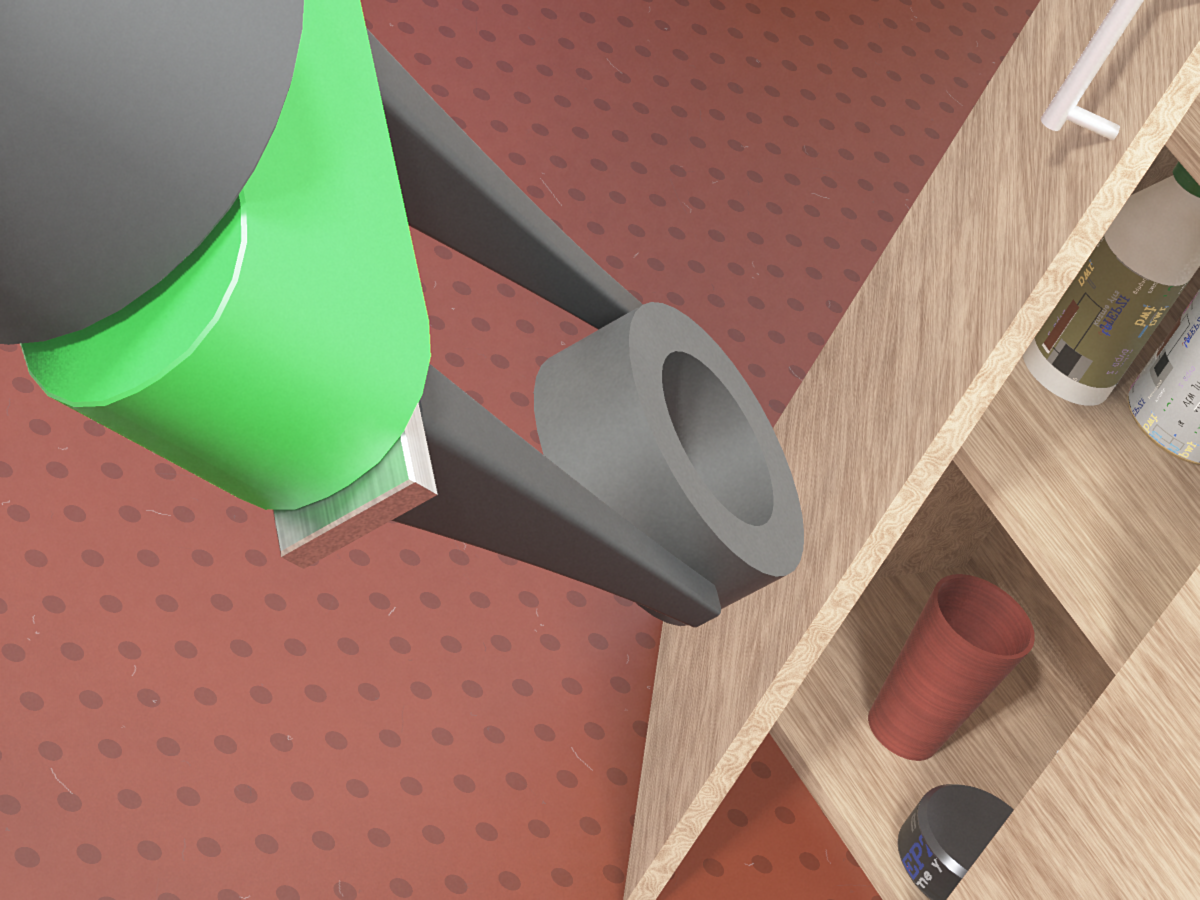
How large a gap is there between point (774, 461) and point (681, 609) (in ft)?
0.150

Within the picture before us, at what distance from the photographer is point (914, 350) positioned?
183.9cm

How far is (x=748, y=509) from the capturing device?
0.569 meters

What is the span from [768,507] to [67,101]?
0.191m

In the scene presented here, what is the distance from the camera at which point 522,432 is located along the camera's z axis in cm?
224.2

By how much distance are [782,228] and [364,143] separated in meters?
2.095

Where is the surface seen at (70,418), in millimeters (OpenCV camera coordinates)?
(-320, -19, 2063)

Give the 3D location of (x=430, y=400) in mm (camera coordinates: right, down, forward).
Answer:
(-23, -7, 470)

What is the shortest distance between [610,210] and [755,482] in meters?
1.913

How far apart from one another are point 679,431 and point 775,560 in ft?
0.113

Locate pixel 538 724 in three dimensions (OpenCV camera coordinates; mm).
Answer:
(-37, 164, 2043)

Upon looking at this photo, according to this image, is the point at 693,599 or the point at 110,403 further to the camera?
the point at 693,599

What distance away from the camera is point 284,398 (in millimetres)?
442

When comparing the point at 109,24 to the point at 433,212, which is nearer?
the point at 109,24

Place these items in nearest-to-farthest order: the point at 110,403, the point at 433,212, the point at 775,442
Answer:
the point at 110,403 < the point at 433,212 < the point at 775,442

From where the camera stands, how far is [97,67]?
16.04 inches

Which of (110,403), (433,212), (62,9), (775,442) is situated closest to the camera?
(62,9)

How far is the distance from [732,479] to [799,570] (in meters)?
1.312

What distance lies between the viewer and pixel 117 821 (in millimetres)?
1844

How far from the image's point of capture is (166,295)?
1.426 feet

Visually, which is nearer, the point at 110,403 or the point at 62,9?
the point at 62,9

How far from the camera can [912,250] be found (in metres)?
1.933

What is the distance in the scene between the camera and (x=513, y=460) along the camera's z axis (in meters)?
0.490
